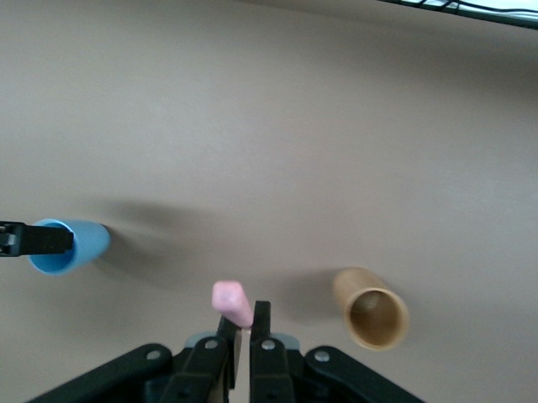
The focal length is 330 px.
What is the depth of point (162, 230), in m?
0.56
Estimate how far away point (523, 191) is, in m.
0.52
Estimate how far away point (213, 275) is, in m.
0.55
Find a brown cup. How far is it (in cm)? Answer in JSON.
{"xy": [376, 314], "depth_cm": 49.8}
